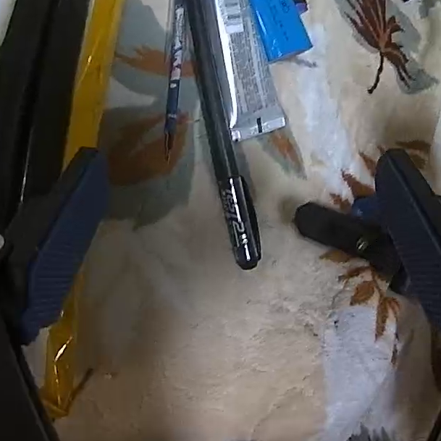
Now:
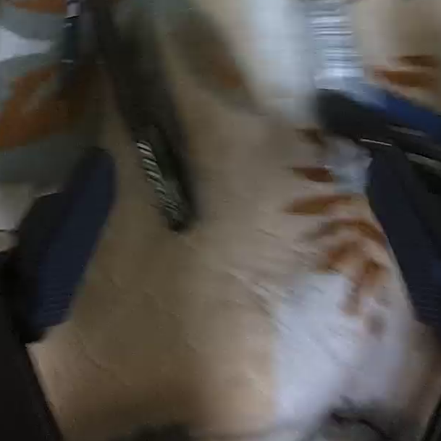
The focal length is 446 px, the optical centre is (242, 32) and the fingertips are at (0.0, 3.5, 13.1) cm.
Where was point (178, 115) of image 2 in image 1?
[250, 172]
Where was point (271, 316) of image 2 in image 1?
[319, 339]
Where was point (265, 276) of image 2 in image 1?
[311, 308]
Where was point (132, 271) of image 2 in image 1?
[210, 302]
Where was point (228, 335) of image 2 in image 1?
[285, 356]
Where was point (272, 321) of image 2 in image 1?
[321, 343]
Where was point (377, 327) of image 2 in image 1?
[391, 358]
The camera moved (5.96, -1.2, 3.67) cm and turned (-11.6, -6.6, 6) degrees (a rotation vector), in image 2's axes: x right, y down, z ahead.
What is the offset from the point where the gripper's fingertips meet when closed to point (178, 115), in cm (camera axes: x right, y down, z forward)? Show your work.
In image 1: (250, 172)
Lens distortion: small
Corrected for the turn = (250, 172) rotated by (11.6, 6.6, -6) degrees = (310, 74)
Parallax in x = 310 - 178 = 132 px
Pixels from centre = 310 - 242 = 68 px
Depth = (focal length * move right - pixels from centre * move ahead) / parallax = (446 * 5.96 - 68 * 3.67) / 132 = (2658.16 - 249.56) / 132 = 2408.6 / 132 = 18.2 cm
Right of the camera = (x - centre x) * depth / focal length = (178 - 242) * 18.2 / 446 = -2.6 cm
Down from the camera = (y - centre y) * depth / focal length = (115 - 32) * 18.2 / 446 = 3.4 cm
From the fingertips = (right, down, depth) - fingertips = (-2.6, 3.4, 18.2) - (0.0, 3.5, 13.1) = (-2.6, -0.1, 5.1) cm
Between the fingers? no
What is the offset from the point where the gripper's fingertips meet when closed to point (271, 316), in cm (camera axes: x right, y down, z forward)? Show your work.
In image 1: (319, 339)
Lens distortion: too large to triangulate
Depth: about 15.9 cm
Right of the camera: about 1.2 cm
Down from the camera: about 11.9 cm
From the fingertips = (right, down, depth) - fingertips = (1.2, 11.9, 15.9) - (0.0, 3.5, 13.1) = (1.2, 8.4, 2.8) cm
Between the fingers? no
